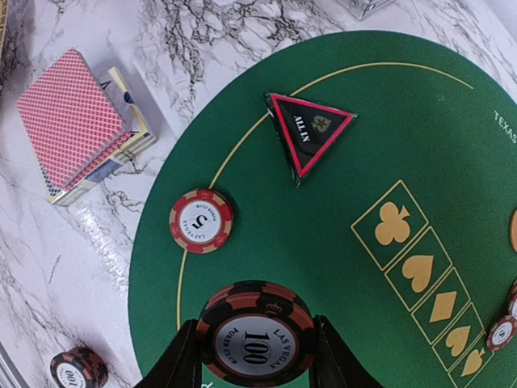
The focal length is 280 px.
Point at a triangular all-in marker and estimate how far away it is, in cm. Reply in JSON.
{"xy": [308, 127], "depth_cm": 18.1}
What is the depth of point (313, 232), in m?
0.183
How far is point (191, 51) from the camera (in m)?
0.198
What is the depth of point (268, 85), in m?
0.194
